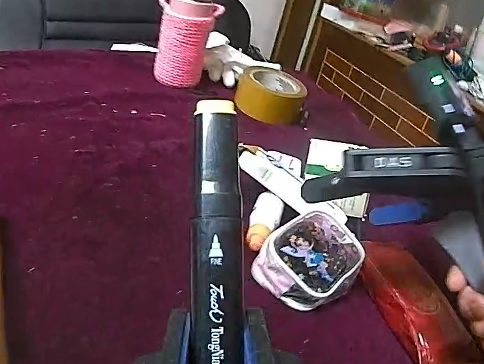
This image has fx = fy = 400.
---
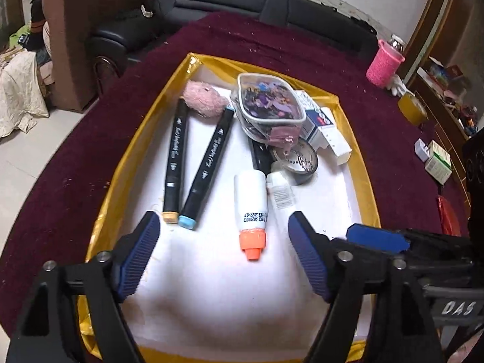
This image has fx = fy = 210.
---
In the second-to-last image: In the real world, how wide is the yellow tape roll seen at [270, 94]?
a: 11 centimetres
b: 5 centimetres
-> a: 11 centimetres
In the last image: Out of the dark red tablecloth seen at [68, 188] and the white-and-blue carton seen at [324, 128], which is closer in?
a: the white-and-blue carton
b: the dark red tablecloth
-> b: the dark red tablecloth
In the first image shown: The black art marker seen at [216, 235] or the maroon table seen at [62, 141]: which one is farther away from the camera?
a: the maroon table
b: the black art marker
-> a: the maroon table
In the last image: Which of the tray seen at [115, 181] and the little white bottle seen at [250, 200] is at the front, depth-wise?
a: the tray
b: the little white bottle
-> a: the tray
